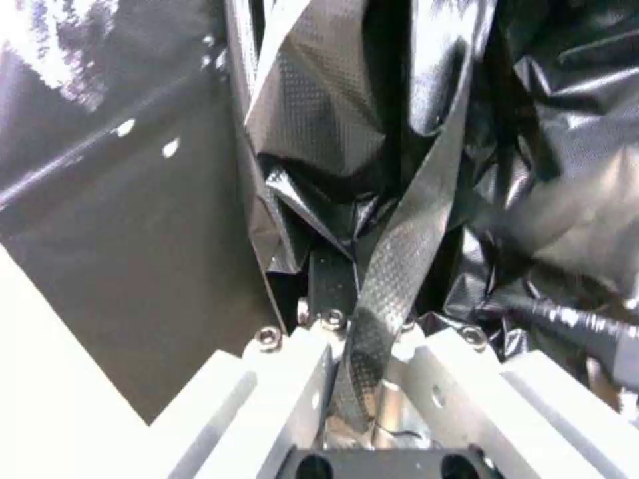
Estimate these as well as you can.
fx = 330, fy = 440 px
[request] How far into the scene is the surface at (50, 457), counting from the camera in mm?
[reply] around 118 mm
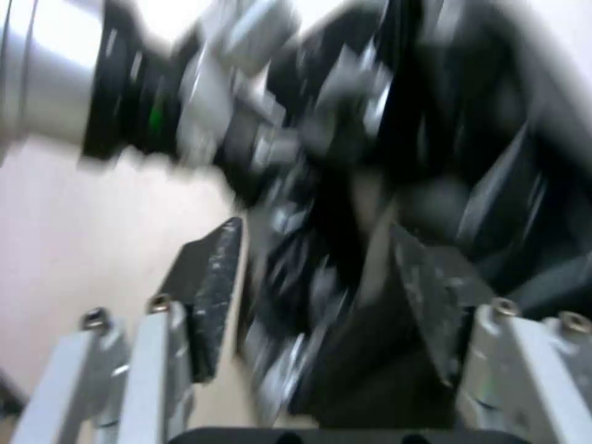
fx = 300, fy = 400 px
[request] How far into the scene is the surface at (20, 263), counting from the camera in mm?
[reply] around 655 mm
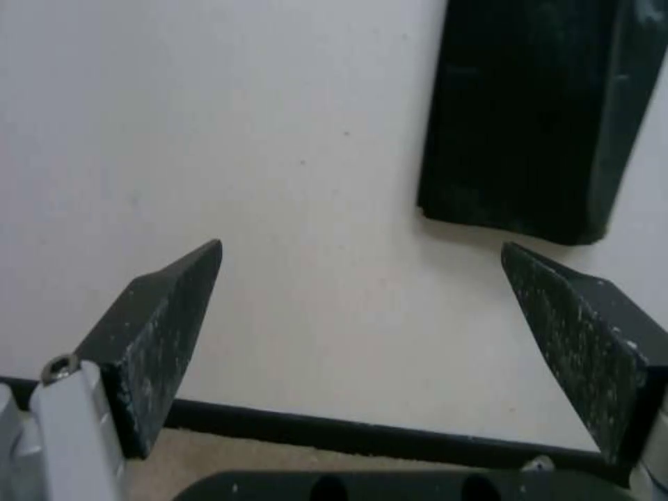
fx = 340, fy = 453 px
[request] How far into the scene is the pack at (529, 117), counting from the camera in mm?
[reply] around 431 mm
